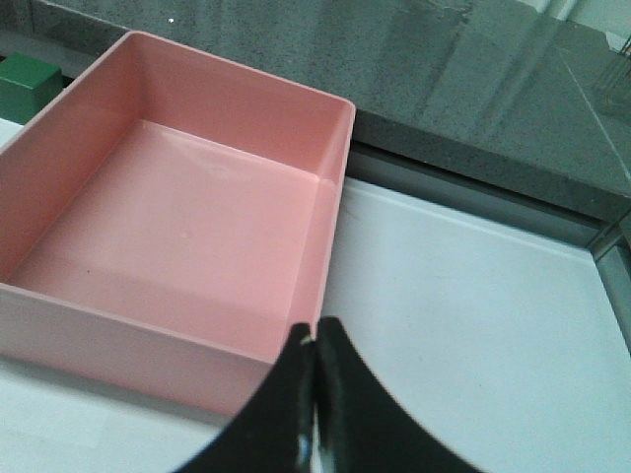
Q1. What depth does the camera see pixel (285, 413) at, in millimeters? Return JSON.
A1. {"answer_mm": 75}

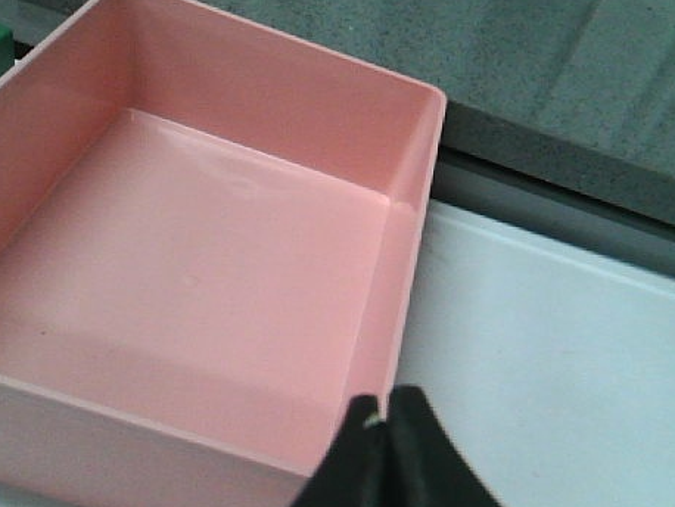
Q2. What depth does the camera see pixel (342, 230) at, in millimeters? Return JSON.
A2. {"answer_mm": 532}

